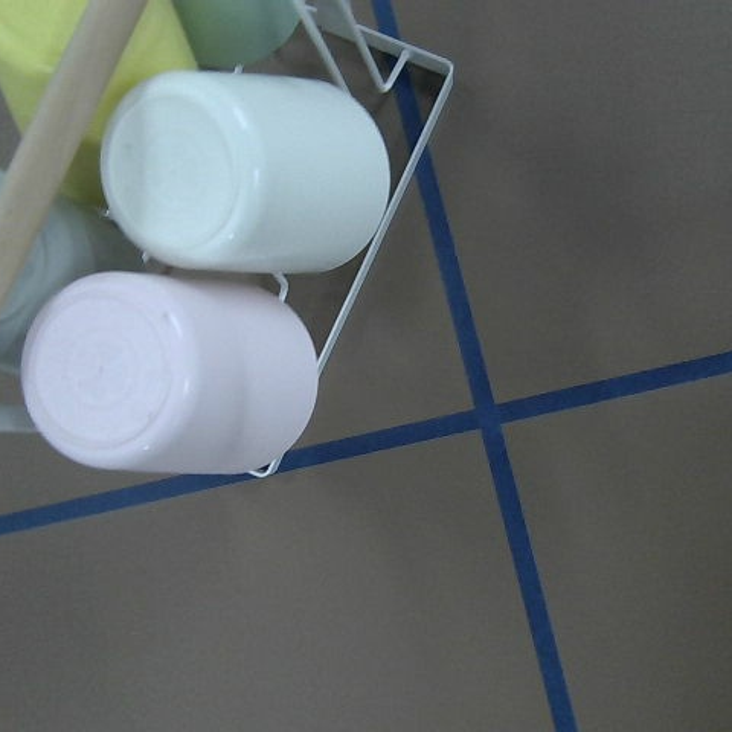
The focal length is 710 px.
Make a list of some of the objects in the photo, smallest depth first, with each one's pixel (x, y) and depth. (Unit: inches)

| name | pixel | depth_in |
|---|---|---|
| white cup | [121, 371] | 7.9 |
| white cup | [202, 170] | 8.1 |
| green cup | [221, 34] | 10.9 |

